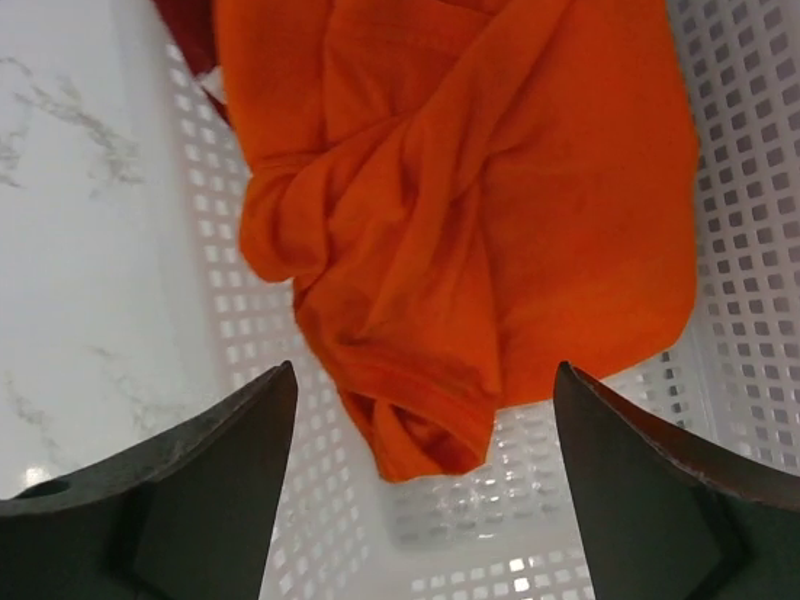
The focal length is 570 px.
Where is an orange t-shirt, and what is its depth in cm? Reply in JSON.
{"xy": [463, 125], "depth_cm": 21.2}
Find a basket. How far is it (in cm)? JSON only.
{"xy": [778, 372], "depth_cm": 25.2}
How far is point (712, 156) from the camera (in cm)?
25.7
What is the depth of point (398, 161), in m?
0.217
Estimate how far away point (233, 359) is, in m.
0.233
